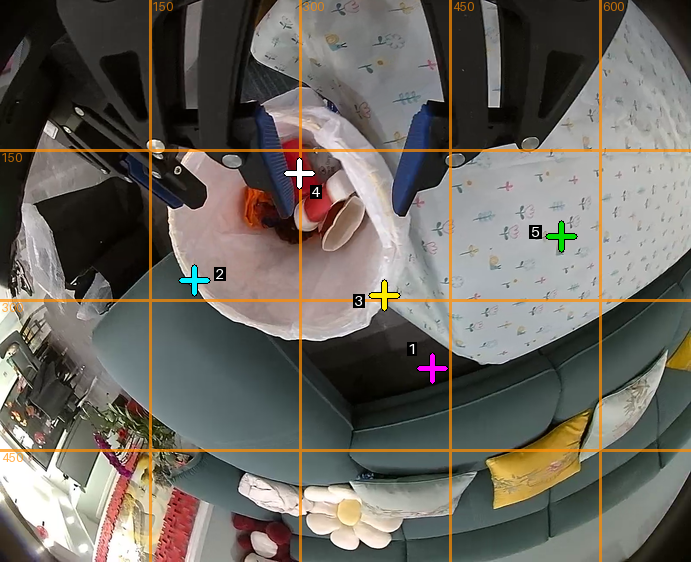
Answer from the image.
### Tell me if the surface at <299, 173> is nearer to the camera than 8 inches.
Nope.

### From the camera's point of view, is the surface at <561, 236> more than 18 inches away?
Nope.

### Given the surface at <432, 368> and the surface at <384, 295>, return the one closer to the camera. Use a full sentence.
Comparing the surface at <432, 368> and the surface at <384, 295>, the smaller distance from the camera belongs to the surface at <384, 295>.

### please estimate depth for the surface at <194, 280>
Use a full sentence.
The distance from the camera to the surface at <194, 280> comes out to 11.0 inches.

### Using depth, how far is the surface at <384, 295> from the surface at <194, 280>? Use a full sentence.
The real-world distance between the surface at <384, 295> and the surface at <194, 280> is approximately 8.5 inches.

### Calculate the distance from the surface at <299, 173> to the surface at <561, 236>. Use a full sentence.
The real-world distance between the surface at <299, 173> and the surface at <561, 236> is approximately 14.3 inches.

